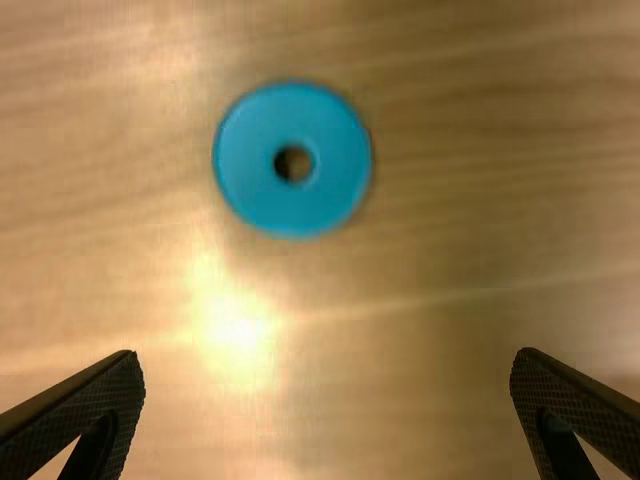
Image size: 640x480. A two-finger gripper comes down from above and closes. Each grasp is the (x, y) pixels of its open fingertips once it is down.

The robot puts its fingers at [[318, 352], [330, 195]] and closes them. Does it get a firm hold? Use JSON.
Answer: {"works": false, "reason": "finger_hits_object"}

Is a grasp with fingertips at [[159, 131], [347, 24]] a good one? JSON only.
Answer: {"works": false, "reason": "slips"}

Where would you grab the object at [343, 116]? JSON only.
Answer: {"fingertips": [[220, 86], [360, 230]]}

